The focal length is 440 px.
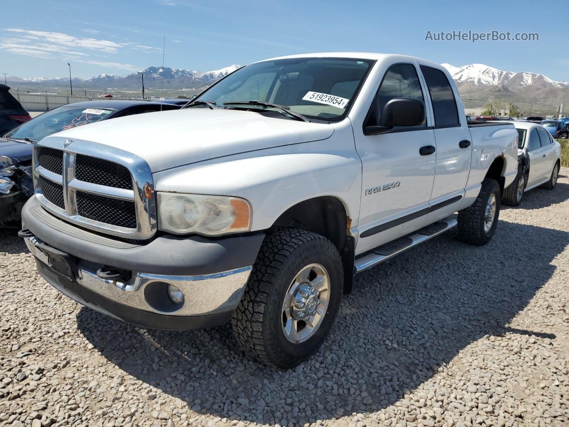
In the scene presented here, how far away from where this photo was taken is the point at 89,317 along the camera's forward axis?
130 inches

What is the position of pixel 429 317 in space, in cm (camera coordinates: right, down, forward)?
(120, 86, 363)

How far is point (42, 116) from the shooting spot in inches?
236

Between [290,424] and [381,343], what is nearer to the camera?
[290,424]

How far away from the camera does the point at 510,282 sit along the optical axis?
445 cm

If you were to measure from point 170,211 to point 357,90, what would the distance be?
5.78ft

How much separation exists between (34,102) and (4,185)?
3935 centimetres

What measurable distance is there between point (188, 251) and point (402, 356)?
1745 millimetres

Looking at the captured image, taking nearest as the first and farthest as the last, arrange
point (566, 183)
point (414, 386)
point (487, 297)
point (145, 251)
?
point (145, 251) < point (414, 386) < point (487, 297) < point (566, 183)

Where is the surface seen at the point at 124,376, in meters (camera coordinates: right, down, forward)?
(-0.96, 0.98, 2.64)

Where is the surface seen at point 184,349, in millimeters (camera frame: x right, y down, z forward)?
(-672, 914, 2949)

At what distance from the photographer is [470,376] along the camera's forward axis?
283cm

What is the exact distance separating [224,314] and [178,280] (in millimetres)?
351

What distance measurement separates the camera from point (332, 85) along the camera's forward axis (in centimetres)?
336

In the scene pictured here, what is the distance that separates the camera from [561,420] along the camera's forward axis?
8.10 ft

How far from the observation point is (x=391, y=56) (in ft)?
11.9

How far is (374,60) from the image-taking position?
3.50 meters

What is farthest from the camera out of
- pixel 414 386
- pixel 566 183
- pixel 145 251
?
pixel 566 183

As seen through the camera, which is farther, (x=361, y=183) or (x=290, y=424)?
(x=361, y=183)

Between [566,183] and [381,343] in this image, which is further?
[566,183]

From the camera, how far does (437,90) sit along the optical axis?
13.9ft

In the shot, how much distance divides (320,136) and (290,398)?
160 cm

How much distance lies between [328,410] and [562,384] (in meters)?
1.55
